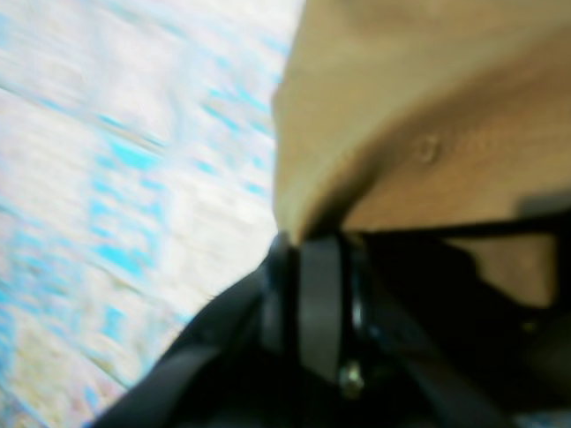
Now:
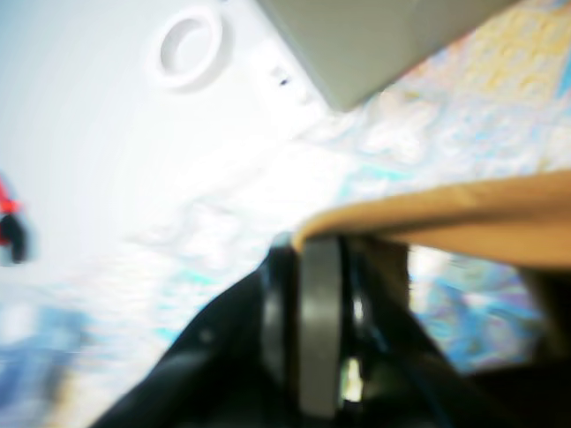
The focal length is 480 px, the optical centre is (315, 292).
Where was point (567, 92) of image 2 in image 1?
out of view
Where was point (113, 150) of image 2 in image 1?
out of view
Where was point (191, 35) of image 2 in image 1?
out of view
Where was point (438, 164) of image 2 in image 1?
out of view
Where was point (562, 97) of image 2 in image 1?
out of view
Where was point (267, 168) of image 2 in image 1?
out of view
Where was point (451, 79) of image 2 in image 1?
out of view
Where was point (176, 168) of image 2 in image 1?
out of view
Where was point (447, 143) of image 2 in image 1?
out of view
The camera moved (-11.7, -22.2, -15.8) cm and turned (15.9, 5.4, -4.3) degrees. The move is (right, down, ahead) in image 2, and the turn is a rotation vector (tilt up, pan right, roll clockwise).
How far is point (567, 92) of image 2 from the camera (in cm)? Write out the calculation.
Match in image 1: out of view, so can't triangulate
Estimated depth ≈ 43.1 cm
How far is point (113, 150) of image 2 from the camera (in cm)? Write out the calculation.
Match in image 1: out of view, so can't triangulate
Estimated depth ≈ 65.8 cm
